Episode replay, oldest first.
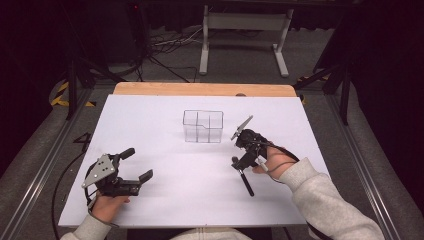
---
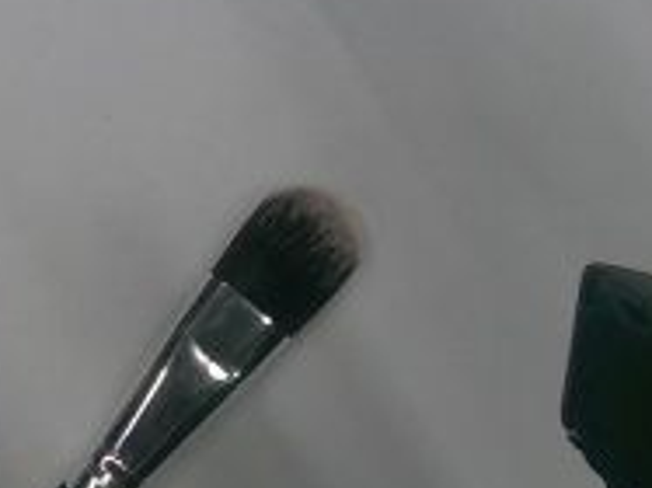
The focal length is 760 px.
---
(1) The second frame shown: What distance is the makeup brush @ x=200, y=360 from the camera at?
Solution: 0.141 m
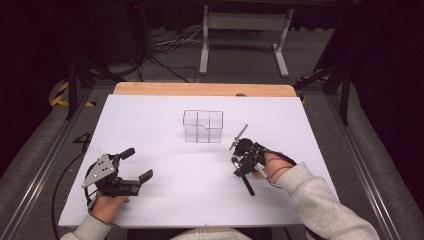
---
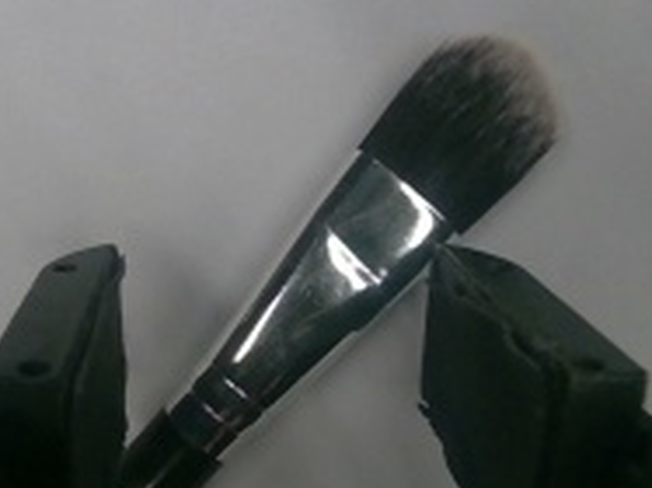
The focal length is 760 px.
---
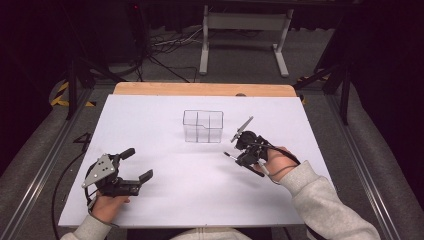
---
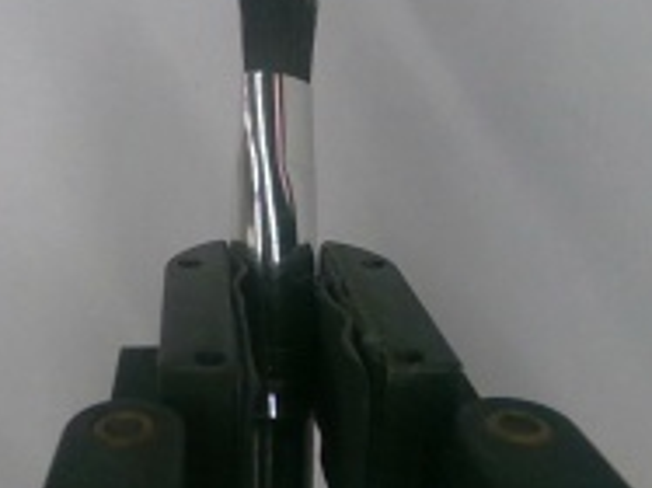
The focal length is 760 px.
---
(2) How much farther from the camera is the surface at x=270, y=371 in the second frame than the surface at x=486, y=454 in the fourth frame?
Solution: 0.064 m
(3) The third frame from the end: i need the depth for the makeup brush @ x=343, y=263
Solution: 0.113 m
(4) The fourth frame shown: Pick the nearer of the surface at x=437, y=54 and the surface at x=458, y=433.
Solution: the surface at x=458, y=433
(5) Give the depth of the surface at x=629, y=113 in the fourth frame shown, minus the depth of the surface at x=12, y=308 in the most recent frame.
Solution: -0.030 m
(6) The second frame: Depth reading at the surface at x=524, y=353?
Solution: 0.156 m
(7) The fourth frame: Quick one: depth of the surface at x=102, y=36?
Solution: 0.112 m
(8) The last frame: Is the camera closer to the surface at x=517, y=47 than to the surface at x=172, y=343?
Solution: nope
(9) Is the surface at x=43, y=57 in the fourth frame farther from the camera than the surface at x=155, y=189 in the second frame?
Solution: nope
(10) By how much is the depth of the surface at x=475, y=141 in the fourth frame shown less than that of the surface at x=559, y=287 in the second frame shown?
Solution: 0.047 m
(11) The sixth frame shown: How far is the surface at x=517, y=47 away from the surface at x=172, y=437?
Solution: 0.128 m
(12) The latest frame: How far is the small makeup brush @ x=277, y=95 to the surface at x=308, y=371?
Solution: 0.033 m
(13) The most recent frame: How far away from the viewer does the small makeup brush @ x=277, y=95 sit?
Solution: 0.088 m
